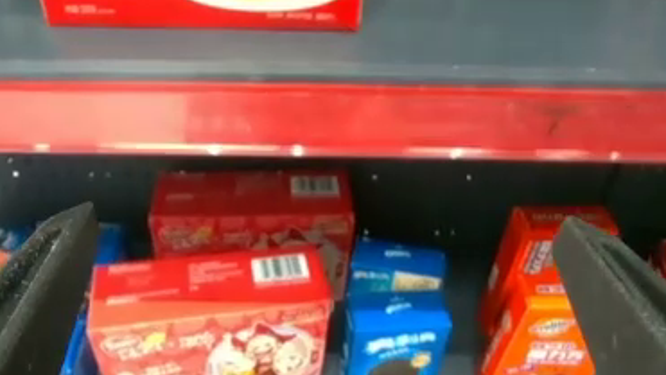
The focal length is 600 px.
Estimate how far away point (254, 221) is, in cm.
64.7
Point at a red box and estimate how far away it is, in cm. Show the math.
Pixel: (212, 332)
Edges: (90, 344), (331, 310)
Apparent span = sqrt((331 - 90)**2 + (344 - 310)**2) = 243 px
True span ~ 22.8 cm
Distance from the camera = focal length * true span / apparent span = 600 * 22.8 / 243 = 56.3 cm
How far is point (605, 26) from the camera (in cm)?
37.9
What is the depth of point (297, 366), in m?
0.625
